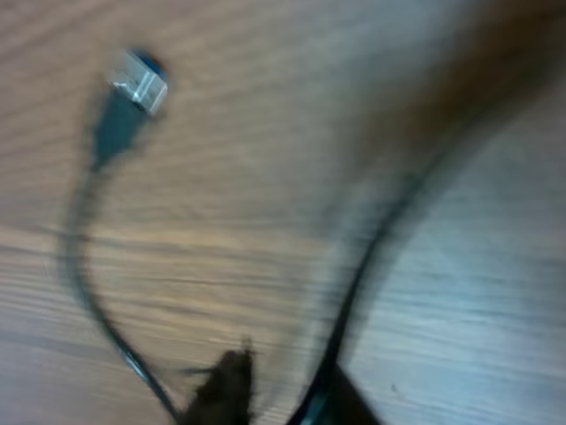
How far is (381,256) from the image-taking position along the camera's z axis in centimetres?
13.2

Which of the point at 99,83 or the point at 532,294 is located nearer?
the point at 532,294

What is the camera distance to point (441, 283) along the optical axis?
12.9 centimetres

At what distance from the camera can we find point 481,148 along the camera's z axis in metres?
0.11

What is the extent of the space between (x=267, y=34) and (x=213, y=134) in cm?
3.5

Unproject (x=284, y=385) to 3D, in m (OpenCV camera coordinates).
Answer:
(0.001, 0.074, 0.180)

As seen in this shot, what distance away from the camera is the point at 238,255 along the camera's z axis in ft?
0.51

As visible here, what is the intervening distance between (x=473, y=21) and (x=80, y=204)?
0.15m

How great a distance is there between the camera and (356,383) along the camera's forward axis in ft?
0.54

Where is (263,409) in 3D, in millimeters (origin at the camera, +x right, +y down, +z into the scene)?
(-9, 92, 195)

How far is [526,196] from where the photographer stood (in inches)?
4.24

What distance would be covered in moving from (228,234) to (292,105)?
0.05m

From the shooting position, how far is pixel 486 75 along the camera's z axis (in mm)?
99

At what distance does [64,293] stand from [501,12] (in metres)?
0.21

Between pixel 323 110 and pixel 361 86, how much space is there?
1.2 centimetres

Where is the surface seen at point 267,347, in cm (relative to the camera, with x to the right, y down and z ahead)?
(-0.6, 5.5, 17.3)

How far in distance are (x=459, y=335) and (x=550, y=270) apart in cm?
3.6

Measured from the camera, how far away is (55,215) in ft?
0.60

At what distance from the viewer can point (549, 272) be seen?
0.12 meters

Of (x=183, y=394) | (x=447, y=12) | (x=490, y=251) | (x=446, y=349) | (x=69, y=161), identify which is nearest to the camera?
(x=447, y=12)

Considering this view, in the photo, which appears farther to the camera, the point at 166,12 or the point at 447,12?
the point at 166,12

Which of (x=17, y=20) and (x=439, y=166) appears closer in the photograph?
(x=439, y=166)

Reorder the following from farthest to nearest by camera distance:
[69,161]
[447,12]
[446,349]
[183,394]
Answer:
[183,394]
[69,161]
[446,349]
[447,12]
